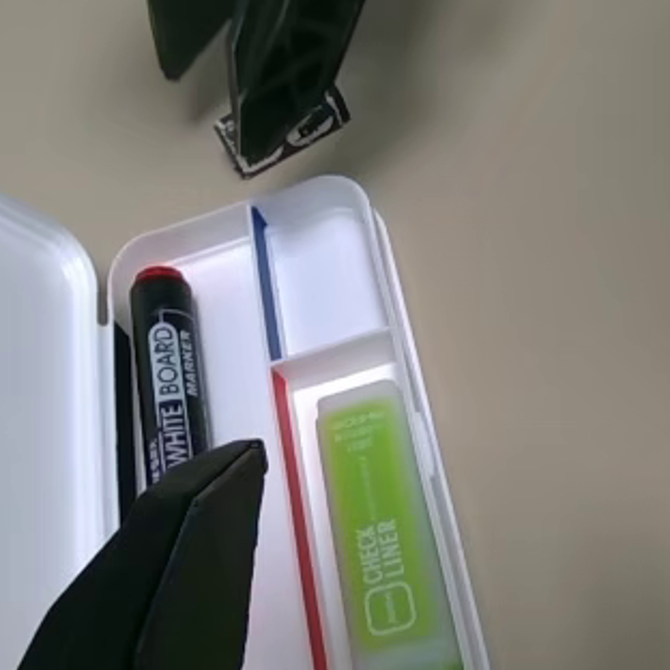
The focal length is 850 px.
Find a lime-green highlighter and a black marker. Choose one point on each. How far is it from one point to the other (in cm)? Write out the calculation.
Lime-green highlighter: at (406, 660), depth ≈ 20.1 cm
Black marker: at (164, 301), depth ≈ 25.1 cm
Gap in the image plane ≈ 11.9 cm
Depth gap = 25.1 − 20.1 = 5.0 cm
Distance = √(gap in the image plane² + depth gap²) = √(11.9² + 5.0²) = 12.9 cm
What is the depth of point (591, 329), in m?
0.240
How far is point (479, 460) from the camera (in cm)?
23.0
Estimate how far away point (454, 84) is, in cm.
29.1
